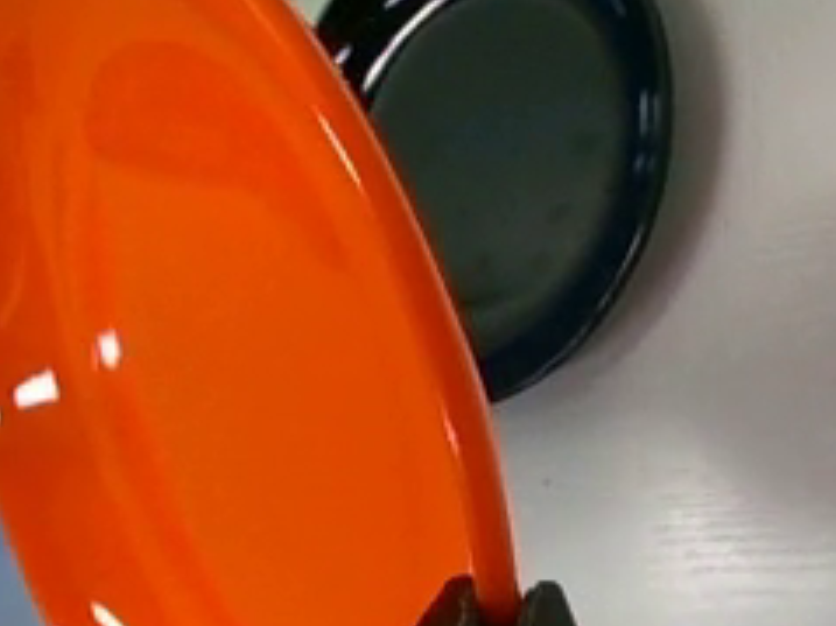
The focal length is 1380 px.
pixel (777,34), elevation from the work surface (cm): 0.0
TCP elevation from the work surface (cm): 18.7
